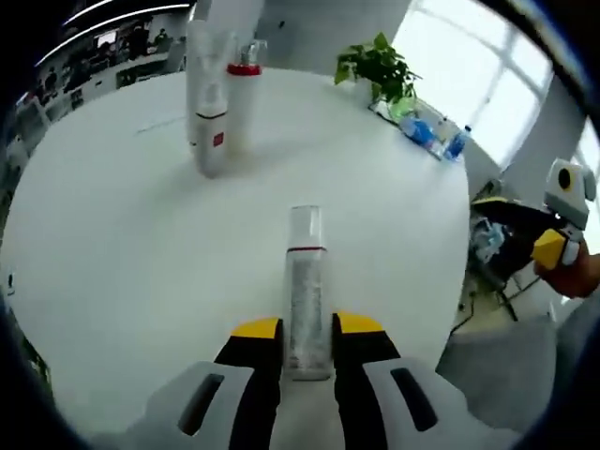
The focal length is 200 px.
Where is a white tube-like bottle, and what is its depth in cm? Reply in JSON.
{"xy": [307, 314], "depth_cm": 9.9}
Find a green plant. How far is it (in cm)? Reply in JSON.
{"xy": [373, 61], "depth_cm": 57.2}
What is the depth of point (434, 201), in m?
0.371
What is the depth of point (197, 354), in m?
0.111
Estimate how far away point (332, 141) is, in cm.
38.0
